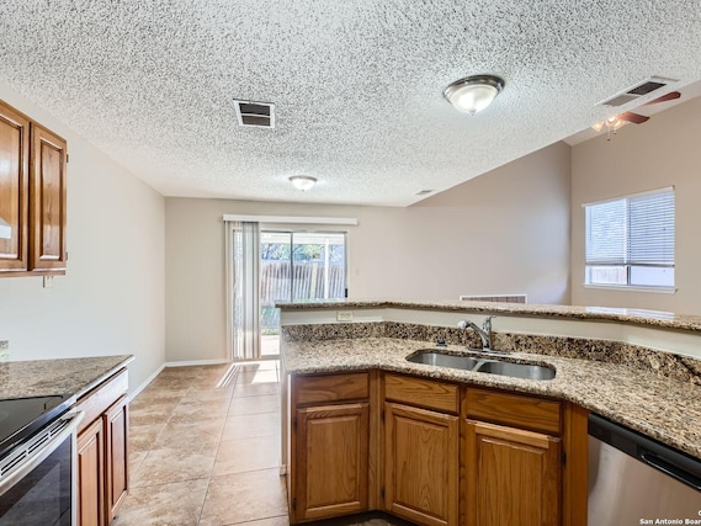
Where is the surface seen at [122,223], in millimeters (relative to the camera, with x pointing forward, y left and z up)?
(3466, 2301, 400)

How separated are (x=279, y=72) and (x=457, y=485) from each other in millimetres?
2260

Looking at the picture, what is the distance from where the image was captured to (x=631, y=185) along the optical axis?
513 centimetres

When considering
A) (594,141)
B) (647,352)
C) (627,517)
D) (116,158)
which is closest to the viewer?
(627,517)

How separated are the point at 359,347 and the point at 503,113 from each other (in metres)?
1.83

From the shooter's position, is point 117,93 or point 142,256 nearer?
point 117,93

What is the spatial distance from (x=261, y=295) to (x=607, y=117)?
180 inches

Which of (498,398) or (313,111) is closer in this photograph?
(498,398)

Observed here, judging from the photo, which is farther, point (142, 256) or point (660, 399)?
point (142, 256)

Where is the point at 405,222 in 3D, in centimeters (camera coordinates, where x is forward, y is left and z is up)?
(574, -96, 70)

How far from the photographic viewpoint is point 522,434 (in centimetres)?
146

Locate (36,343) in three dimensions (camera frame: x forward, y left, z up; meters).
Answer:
(2.16, 1.97, -0.50)

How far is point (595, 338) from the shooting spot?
1.84 meters

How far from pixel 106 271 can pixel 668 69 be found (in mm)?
4250

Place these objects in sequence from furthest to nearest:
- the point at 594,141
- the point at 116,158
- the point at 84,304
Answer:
the point at 594,141, the point at 116,158, the point at 84,304

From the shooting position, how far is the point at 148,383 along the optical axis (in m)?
4.15

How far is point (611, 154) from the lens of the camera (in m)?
5.47

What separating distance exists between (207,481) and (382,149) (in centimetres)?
286

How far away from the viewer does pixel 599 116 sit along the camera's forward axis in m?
2.31

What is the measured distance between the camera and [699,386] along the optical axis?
141 cm

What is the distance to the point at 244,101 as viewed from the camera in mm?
2082

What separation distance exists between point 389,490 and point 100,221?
3123 mm

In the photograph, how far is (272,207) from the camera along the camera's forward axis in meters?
5.22
